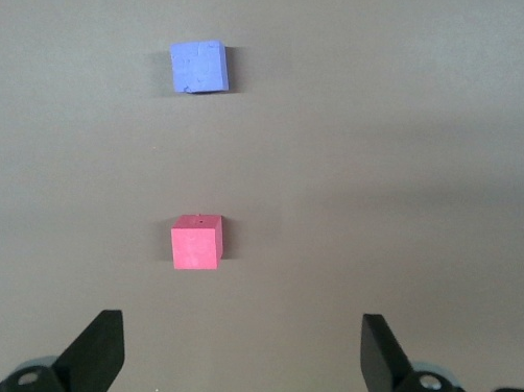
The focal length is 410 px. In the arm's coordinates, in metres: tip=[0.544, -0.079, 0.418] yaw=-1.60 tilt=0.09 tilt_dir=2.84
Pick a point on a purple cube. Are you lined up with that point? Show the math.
Purple cube: pixel (199, 66)
Going straight down, the gripper lands at: (268, 174)
Error right in the image ~ -0.080 m
Error up in the image ~ 0.145 m
Image right, in the arm's axes = (cos(yaw), sin(yaw)) = (cos(-1.60), sin(-1.60)) = (-0.029, -1.000)
Image up, in the arm's axes = (-sin(yaw), cos(yaw)) = (1.000, -0.029)
Move = error right * image right + error up * image up = -0.080 * (-0.029, -1.000) + 0.145 * (1.000, -0.029) = (0.147, 0.076) m
New position = tip + move = (0.544, -0.079) + (0.147, 0.076) = (0.691, -0.003) m
Distance to move = sqrt(0.147**2 + 0.076**2) = 0.165 m
Lined up (within 0.02 m)? 0.165 >= 0.02, so no
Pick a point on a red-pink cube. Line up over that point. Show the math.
Red-pink cube: pixel (196, 242)
Going straight down, the gripper lands at: (268, 174)
Error right in the image ~ -0.098 m
Error up in the image ~ -0.082 m
Image right, in the arm's axes = (cos(yaw), sin(yaw)) = (cos(-1.60), sin(-1.60)) = (-0.029, -1.000)
Image up, in the arm's axes = (-sin(yaw), cos(yaw)) = (1.000, -0.029)
Move = error right * image right + error up * image up = -0.098 * (-0.029, -1.000) + (-0.082) * (1.000, -0.029) = (-0.079, 0.100) m
New position = tip + move = (0.544, -0.079) + (-0.079, 0.100) = (0.465, 0.021) m
Distance to move = sqrt((-0.079)**2 + 0.100**2) = 0.127 m
Lined up already (within 0.02 m)? 0.127 >= 0.02, so no
